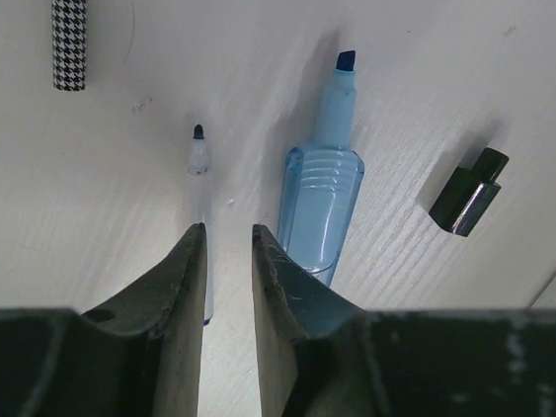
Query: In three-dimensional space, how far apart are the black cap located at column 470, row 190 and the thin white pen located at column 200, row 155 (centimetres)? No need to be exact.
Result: 10 cm
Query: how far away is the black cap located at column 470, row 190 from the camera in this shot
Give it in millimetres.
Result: 154 mm
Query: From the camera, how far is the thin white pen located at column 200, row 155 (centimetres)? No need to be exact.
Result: 15 cm
